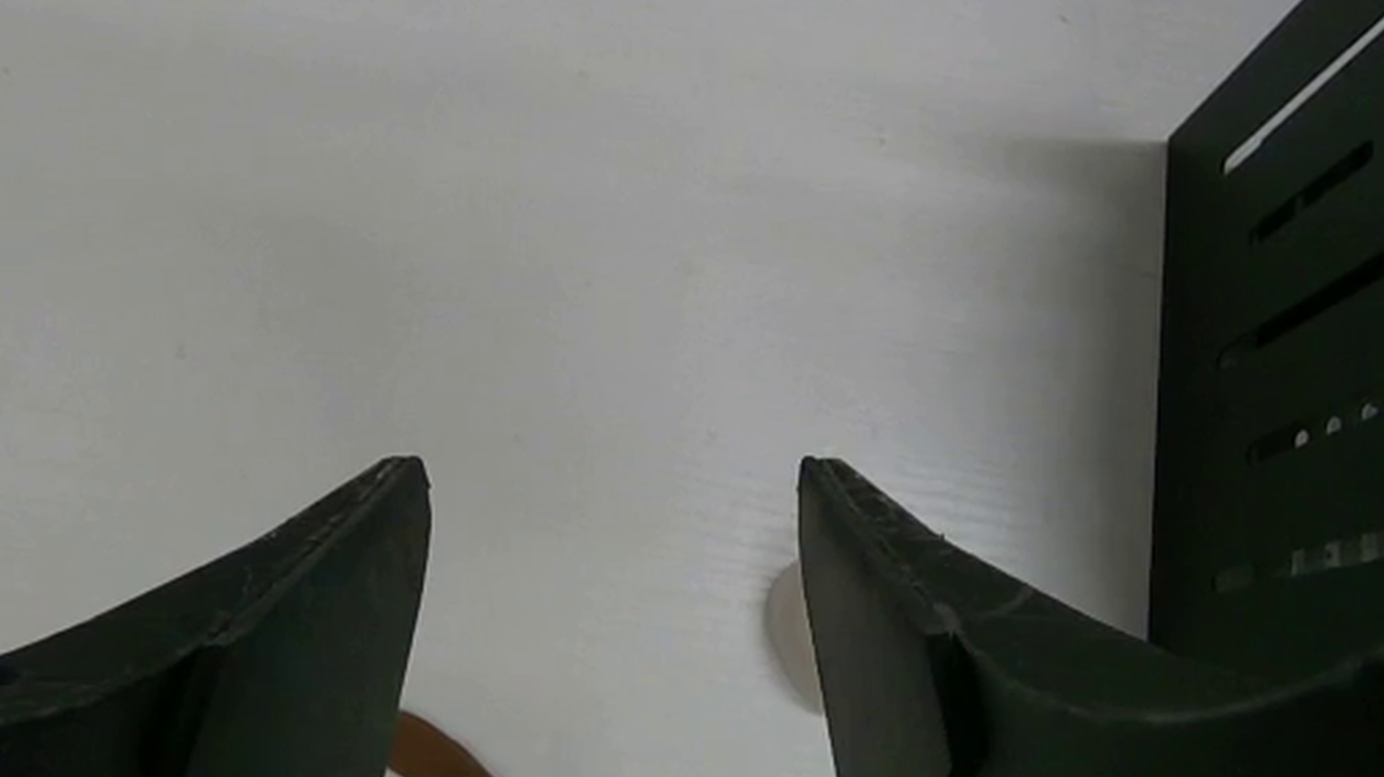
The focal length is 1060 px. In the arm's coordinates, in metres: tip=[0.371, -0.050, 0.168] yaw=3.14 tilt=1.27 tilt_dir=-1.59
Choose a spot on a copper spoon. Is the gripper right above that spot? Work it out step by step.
Copper spoon: at (433, 762)
Where the gripper would land: (599, 633)
Gap right in the picture ≈ -0.044 m
Gap up in the picture ≈ -0.034 m
Picture right, in the arm's axes = (cos(yaw), sin(yaw)) = (cos(3.14), sin(3.14)) = (-1.000, 0.002)
Picture up, in the arm's axes = (-sin(yaw), cos(yaw)) = (-0.002, -1.000)
Move = gap right * picture right + gap up * picture up = -0.044 * (-1.000, 0.002) + (-0.034) * (-0.002, -1.000) = (0.044, 0.034) m
Goal = tip + move = (0.371, -0.050) + (0.044, 0.034) = (0.415, -0.016) m
Length of the move = sqrt(0.044^2 + 0.034^2) = 0.056 m
Lined up (within 0.02 m)? 0.056 >= 0.02, so no
